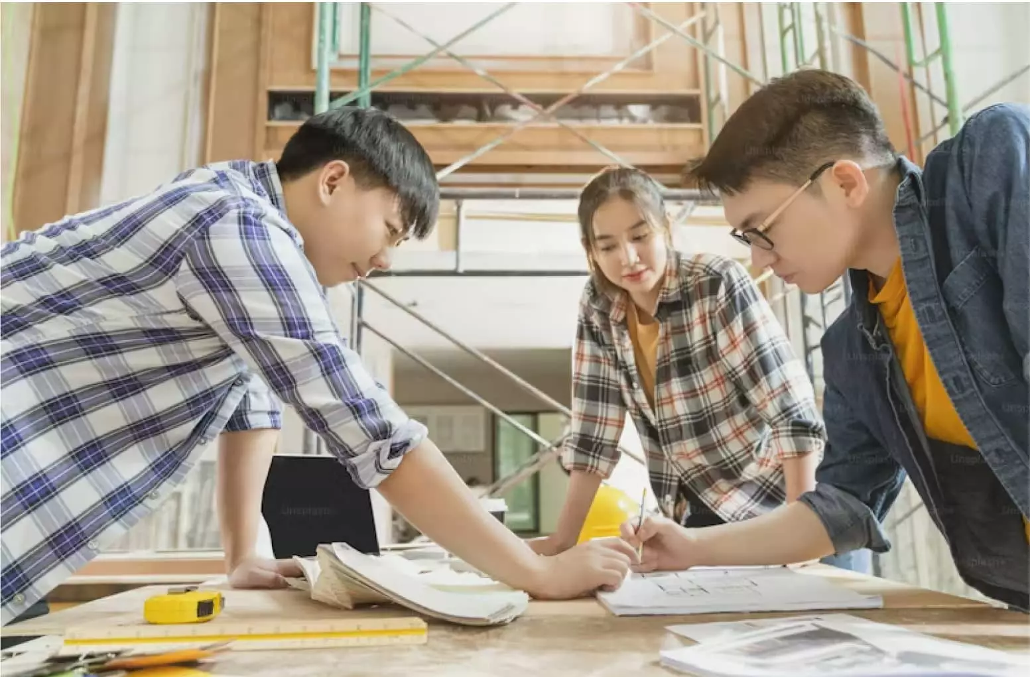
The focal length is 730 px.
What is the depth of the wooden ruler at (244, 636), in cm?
52.4
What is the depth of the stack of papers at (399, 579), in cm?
62.8
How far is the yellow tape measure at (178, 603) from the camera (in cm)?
57.8
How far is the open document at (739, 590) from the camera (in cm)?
69.3
